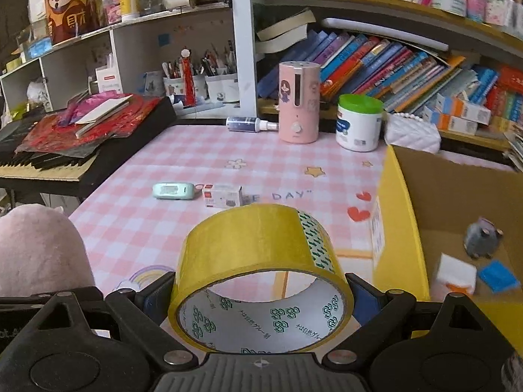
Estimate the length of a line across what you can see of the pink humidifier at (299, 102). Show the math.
Real span ≈ 8.0 cm
Edges: (278, 102), (319, 103)
Apparent span = √((319 − 278)² + (103 − 102)²) = 41 px
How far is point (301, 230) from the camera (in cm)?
11.1
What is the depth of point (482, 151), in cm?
53.7
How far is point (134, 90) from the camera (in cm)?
75.4
